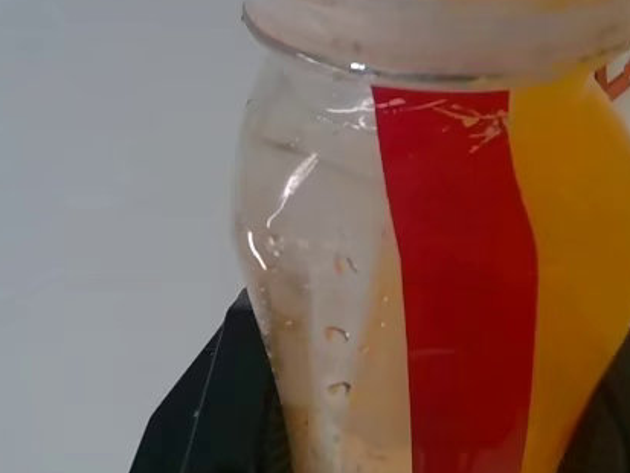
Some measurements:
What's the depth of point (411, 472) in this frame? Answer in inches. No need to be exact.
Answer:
Looks like 3 in.
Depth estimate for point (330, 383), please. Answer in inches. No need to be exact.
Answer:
About 3 in from the camera.
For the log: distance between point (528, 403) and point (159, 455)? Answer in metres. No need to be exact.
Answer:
I get 0.04 m.
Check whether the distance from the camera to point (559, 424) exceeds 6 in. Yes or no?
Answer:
no
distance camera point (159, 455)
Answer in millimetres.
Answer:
Point (159, 455) sits about 63 mm away.
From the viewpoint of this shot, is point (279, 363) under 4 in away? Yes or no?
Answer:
yes
